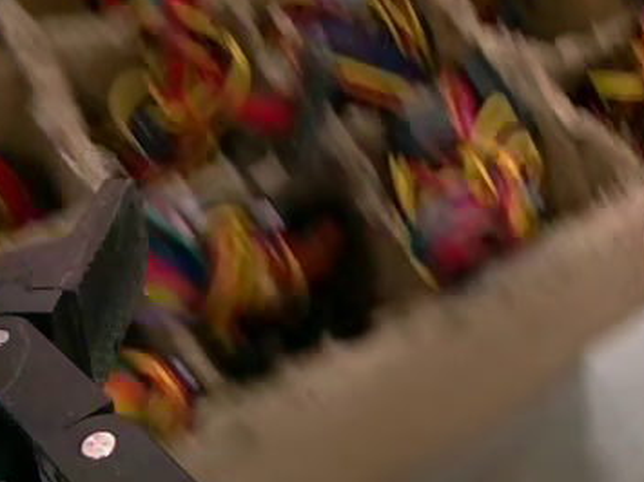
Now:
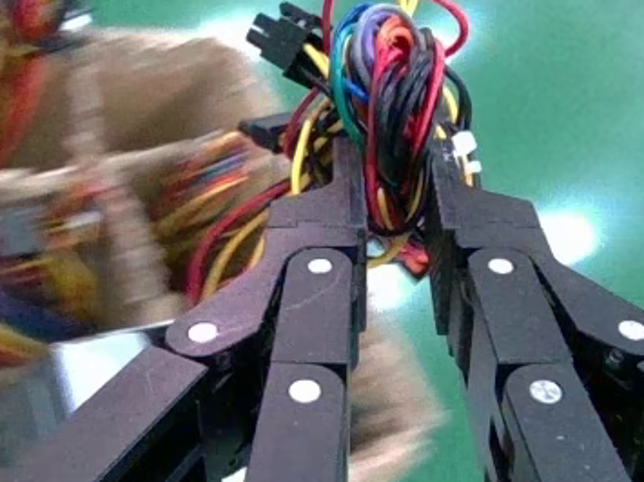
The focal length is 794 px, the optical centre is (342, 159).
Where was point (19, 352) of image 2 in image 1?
[382, 94]
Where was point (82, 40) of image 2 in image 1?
out of view
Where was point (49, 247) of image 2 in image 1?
out of view
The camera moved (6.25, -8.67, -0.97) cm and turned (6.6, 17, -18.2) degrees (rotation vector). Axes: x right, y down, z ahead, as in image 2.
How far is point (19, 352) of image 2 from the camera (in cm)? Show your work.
In image 1: (382, 94)
Lens distortion: small
Corrected for the turn = (382, 94) rotated by (-6.6, -17, 18.2) degrees = (151, 162)
Disparity in y = 162 − 352 = -190 px
Pixels from centre = 162 − 159 = 3 px
Depth = (focal length × move down − pixels from centre × move ahead) ÷ disparity = (794 × (-8.67) − 3 × (-0.97)) ÷ (-190) = (-6883.98 − (-2.91)) ÷ (-190) = -6881.07 ÷ (-190) = 36.2 cm
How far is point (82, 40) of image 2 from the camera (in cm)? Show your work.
In image 1: out of view, so can't triangulate
Depth ≈ 45.5 cm
